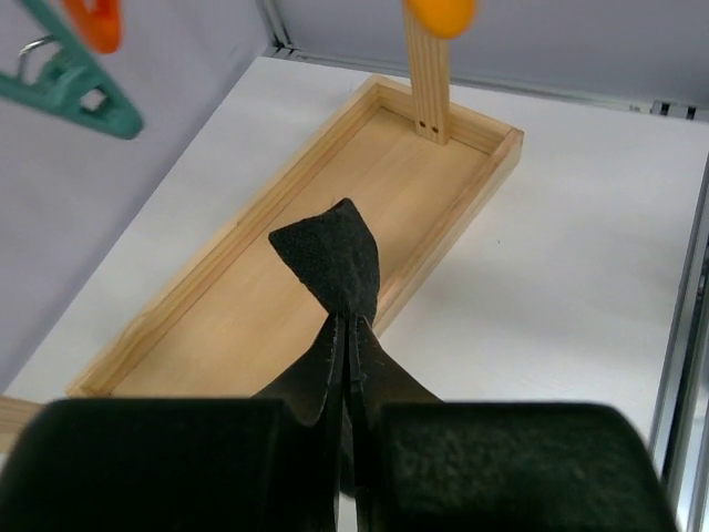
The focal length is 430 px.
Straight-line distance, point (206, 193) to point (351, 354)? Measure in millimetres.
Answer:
About 599 mm, straight-line.
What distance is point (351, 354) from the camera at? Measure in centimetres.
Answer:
10.5 cm, roughly.
